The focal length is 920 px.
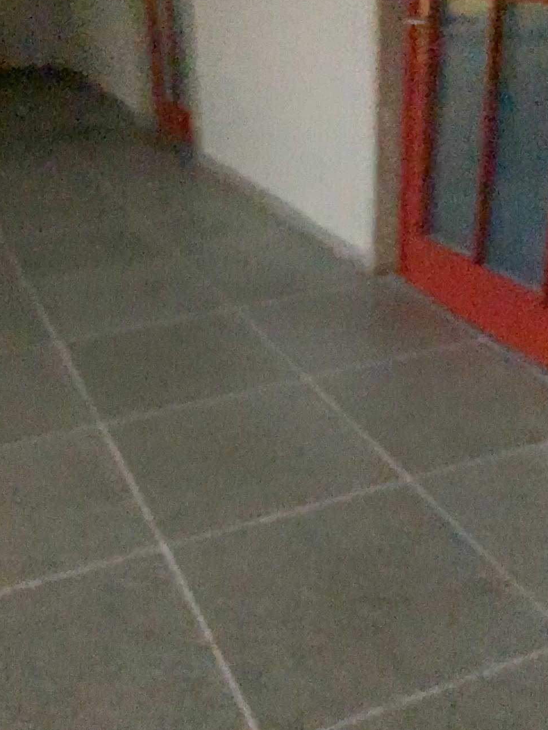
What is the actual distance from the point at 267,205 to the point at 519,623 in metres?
3.24

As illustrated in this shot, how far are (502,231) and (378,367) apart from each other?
0.82 m

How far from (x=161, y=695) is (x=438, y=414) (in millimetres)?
1312

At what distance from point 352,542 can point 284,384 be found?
869 millimetres

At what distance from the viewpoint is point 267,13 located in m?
4.45

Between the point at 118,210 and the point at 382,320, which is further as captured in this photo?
the point at 118,210

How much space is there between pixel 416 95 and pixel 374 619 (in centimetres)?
220

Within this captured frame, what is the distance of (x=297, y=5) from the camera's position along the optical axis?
412cm

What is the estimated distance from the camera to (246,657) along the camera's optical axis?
1877mm

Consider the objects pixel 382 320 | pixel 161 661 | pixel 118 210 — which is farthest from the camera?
pixel 118 210

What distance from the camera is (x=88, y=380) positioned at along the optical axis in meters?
3.06

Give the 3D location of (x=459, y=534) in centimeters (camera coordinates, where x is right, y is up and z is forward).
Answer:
(45, -41, 223)

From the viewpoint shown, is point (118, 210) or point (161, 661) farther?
point (118, 210)

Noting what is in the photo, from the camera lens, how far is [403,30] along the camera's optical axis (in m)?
3.43

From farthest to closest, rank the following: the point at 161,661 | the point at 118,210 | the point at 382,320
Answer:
the point at 118,210
the point at 382,320
the point at 161,661

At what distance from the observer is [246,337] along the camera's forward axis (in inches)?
132

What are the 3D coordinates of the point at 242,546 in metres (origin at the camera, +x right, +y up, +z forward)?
(-0.08, -0.44, 2.22)

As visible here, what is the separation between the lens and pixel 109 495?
2438 mm

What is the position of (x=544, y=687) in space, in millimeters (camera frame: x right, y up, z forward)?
(530, -631, 1770)

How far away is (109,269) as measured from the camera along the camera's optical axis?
13.3 feet

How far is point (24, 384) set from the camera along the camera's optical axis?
3051 mm

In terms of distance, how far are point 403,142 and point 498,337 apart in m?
0.90
